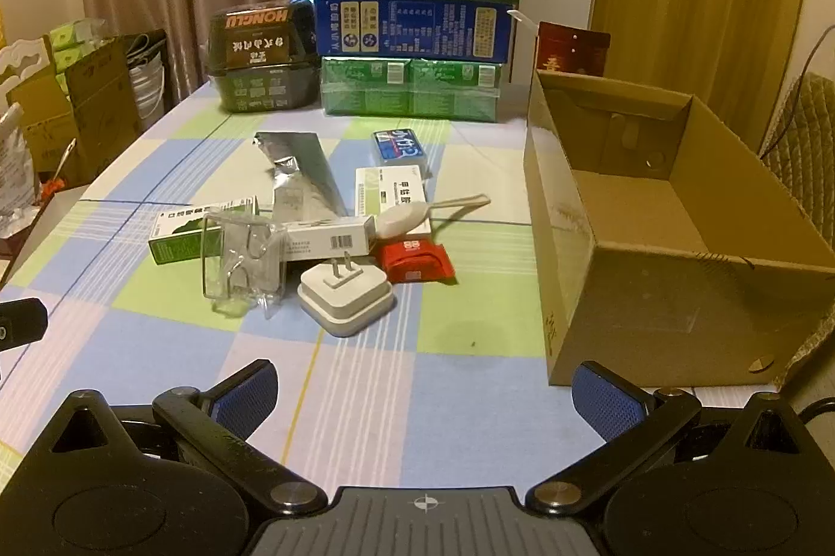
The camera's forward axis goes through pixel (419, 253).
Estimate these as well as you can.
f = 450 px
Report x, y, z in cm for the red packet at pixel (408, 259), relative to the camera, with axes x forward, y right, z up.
(38.8, -1.4, -0.1)

